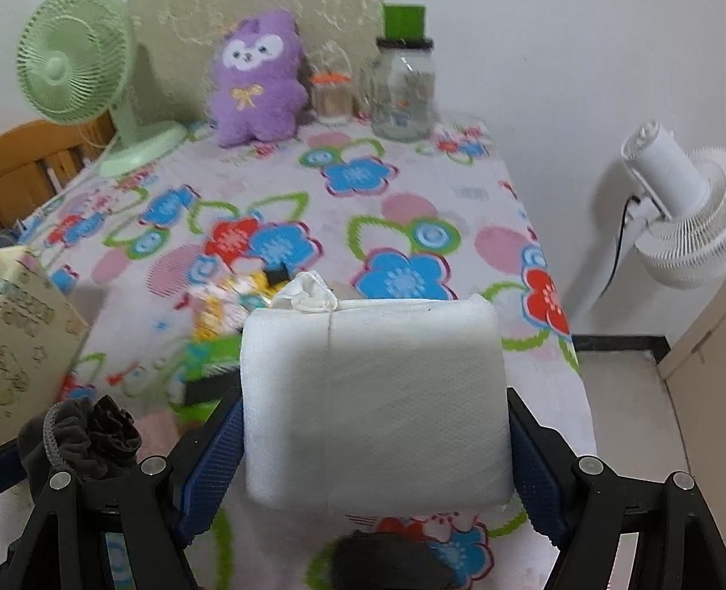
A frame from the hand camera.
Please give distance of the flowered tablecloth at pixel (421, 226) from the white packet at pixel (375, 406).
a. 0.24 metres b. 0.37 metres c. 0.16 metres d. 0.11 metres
a.
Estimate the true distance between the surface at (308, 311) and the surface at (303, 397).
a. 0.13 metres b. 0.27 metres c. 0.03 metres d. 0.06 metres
c.
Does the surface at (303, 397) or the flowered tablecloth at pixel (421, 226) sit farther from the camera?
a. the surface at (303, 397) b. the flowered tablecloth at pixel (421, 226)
b.
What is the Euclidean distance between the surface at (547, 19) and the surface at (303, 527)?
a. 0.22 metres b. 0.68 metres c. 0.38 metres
b.
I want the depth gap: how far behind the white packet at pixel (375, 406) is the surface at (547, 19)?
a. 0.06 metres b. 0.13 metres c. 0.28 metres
c.
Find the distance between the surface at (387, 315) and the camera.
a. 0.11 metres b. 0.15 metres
a.
